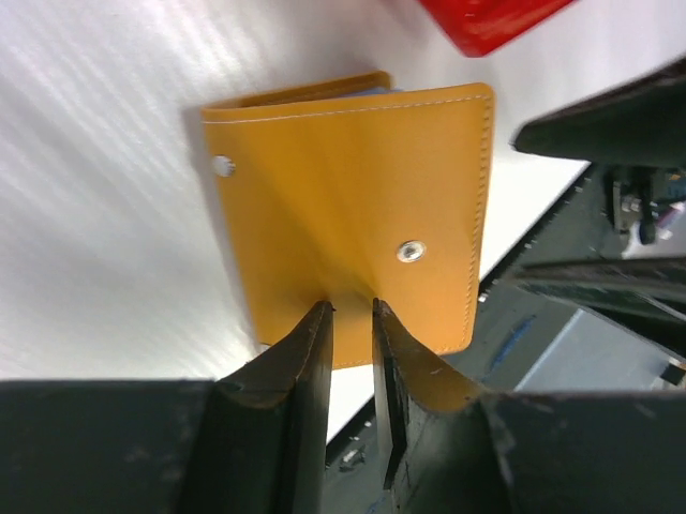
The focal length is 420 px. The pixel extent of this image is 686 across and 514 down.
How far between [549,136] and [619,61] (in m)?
0.151

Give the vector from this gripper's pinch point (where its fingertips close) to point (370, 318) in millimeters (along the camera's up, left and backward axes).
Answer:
(-4, -7, -8)

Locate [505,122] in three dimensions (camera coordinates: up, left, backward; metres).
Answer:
(0.067, -0.078, -0.207)

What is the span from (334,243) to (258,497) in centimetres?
9.4

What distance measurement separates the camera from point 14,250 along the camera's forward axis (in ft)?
0.354

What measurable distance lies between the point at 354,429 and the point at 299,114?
178mm

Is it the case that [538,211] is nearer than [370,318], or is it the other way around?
[370,318]

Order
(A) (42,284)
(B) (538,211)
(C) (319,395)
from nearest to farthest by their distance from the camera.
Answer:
(C) (319,395) < (A) (42,284) < (B) (538,211)

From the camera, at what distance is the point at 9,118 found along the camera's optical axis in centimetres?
9.8

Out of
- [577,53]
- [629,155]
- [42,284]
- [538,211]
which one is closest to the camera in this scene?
[42,284]

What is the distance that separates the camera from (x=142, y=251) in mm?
127

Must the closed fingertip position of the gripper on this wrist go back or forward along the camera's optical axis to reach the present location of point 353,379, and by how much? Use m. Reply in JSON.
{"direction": "forward", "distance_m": 0.064}

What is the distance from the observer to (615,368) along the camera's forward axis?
47.8 cm

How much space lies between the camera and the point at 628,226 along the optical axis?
32.7 centimetres

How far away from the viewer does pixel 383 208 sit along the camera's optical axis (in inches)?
5.29

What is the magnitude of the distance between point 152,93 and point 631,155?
0.160 meters

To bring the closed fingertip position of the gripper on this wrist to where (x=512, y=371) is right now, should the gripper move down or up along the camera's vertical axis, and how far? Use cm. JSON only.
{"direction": "down", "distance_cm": 6.5}

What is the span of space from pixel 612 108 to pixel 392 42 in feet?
0.254

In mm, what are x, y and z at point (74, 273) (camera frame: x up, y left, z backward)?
(-5, 78, -118)

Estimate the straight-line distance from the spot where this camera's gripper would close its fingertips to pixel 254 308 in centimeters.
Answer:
3.4

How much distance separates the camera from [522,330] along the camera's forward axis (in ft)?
0.969

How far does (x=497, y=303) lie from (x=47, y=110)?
24.5 cm

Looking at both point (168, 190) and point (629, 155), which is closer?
point (168, 190)

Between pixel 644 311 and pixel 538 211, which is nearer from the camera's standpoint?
pixel 644 311

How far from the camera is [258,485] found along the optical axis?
0.051 metres

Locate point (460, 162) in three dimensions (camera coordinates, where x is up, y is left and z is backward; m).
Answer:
(0.030, -0.035, -0.130)

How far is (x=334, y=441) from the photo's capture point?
226 mm
